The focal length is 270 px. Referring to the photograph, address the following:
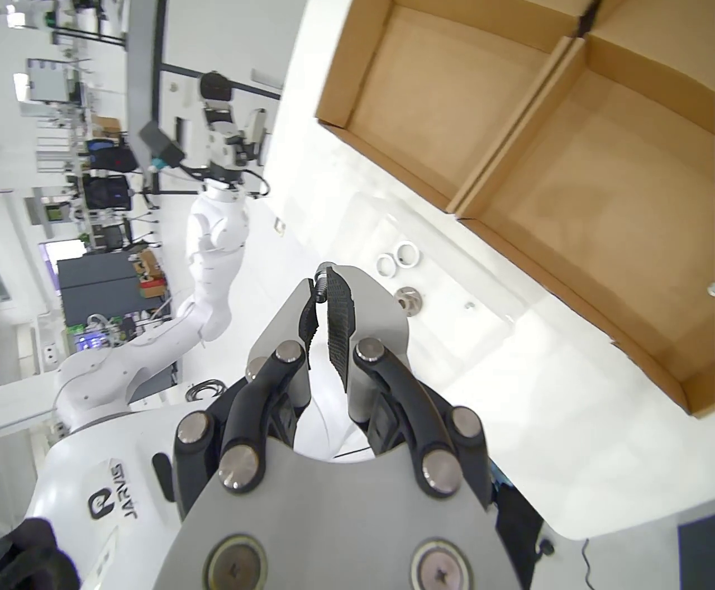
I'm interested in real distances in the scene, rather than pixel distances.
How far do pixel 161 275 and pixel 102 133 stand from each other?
6.825ft

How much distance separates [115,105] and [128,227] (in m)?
1.717

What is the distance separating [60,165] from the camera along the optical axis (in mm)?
4311

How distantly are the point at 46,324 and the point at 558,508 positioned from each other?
733.3cm

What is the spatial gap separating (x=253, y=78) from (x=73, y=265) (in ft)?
15.290

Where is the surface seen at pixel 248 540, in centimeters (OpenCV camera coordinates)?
(-1.7, 4.7, 4.7)

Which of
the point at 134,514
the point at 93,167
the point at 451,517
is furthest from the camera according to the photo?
the point at 93,167

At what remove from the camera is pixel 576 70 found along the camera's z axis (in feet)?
0.824

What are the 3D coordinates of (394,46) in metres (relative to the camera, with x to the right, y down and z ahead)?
(0.090, -0.388, 0.414)

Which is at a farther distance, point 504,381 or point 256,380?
point 504,381

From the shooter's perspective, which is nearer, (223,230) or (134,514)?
(134,514)

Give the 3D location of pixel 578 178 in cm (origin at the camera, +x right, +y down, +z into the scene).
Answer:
(28.0, -12.4, 28.9)

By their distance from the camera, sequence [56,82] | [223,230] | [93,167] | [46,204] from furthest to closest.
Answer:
[46,204] → [56,82] → [93,167] → [223,230]

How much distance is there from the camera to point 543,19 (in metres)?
0.246

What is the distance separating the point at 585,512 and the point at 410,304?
0.400 m

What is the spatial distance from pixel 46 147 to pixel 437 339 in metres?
6.577

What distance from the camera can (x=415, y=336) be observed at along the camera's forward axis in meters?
0.504

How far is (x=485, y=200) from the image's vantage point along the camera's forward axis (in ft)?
1.149

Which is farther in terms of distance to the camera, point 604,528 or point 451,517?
point 604,528

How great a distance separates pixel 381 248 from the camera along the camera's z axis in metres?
0.520

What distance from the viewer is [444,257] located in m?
0.431

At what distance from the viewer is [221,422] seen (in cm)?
7.4

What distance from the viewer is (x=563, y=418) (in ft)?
1.136
